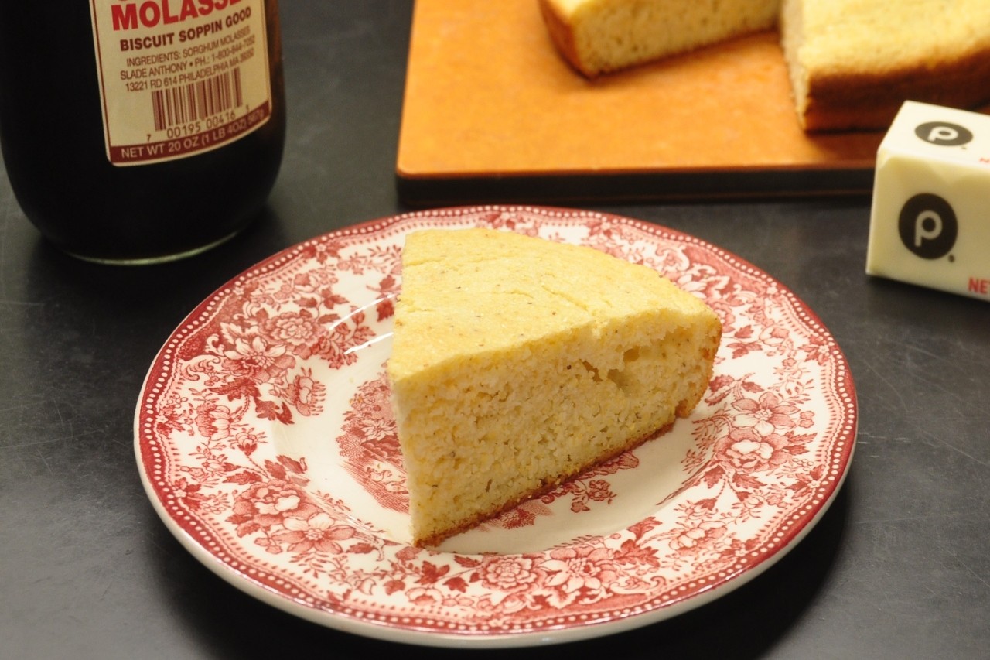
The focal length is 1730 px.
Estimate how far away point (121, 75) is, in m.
0.471
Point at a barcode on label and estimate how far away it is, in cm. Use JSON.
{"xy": [196, 99], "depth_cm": 48.5}
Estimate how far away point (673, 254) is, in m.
0.502
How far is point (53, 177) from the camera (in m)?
0.492
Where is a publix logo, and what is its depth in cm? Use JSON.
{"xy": [928, 226], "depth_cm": 51.1}
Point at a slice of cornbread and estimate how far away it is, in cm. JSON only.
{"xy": [530, 369], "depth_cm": 42.8}
